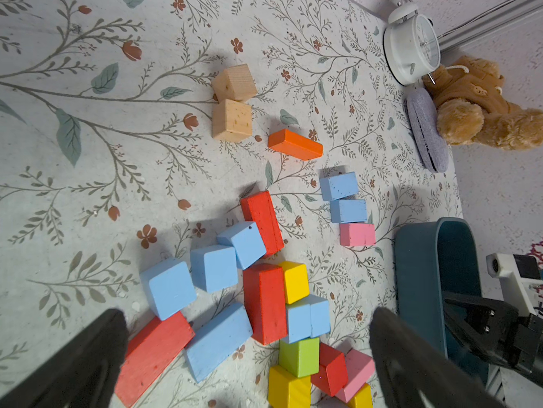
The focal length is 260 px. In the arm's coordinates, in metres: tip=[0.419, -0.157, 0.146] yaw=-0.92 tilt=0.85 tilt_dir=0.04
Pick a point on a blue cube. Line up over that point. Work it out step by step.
Blue cube: pixel (165, 279)
Spot straight below the gripper: (167, 275)
Error right in the picture ≈ -0.002 m
Error up in the picture ≈ -0.002 m
Picture right, in the arm's axes = (cos(yaw), sin(yaw)) = (cos(-0.92), sin(-0.92)) = (0.606, -0.796)
Picture up, in the arm's axes = (-sin(yaw), cos(yaw)) = (0.796, 0.606)
Move = error right × picture right + error up × picture up = -0.002 × (0.606, -0.796) + (-0.002) × (0.796, 0.606) = (-0.003, 0.000) m
Goal = tip + move = (0.419, -0.157) + (-0.003, 0.000) = (0.416, -0.157) m
Distance to move = √((-0.003)² + 0.000²) = 0.003 m
Already lined up (within 0.02 m)? 0.003 < 0.02, so yes
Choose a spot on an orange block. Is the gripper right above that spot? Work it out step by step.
Orange block: pixel (288, 143)
Spot straight below the gripper: (167, 275)
Error right in the picture ≈ 0.126 m
Error up in the picture ≈ 0.119 m
Picture right, in the arm's axes = (cos(yaw), sin(yaw)) = (cos(-0.92), sin(-0.92)) = (0.606, -0.796)
Picture up, in the arm's axes = (-sin(yaw), cos(yaw)) = (0.796, 0.606)
Move = error right × picture right + error up × picture up = 0.126 × (0.606, -0.796) + 0.119 × (0.796, 0.606) = (0.171, -0.028) m
Goal = tip + move = (0.419, -0.157) + (0.171, -0.028) = (0.590, -0.185) m
Distance to move = √(0.171² + (-0.028)²) = 0.173 m
Lined up (within 0.02 m)? 0.173 ≥ 0.02, so no
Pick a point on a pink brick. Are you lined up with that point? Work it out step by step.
Pink brick: pixel (357, 232)
Spot straight below the gripper: (167, 275)
Error right in the picture ≈ 0.260 m
Error up in the picture ≈ 0.026 m
Picture right, in the arm's axes = (cos(yaw), sin(yaw)) = (cos(-0.92), sin(-0.92)) = (0.606, -0.796)
Picture up, in the arm's axes = (-sin(yaw), cos(yaw)) = (0.796, 0.606)
Move = error right × picture right + error up × picture up = 0.260 × (0.606, -0.796) + 0.026 × (0.796, 0.606) = (0.178, -0.191) m
Goal = tip + move = (0.419, -0.157) + (0.178, -0.191) = (0.597, -0.348) m
Distance to move = √(0.178² + (-0.191)²) = 0.261 m
Lined up (within 0.02 m)? 0.261 ≥ 0.02, so no
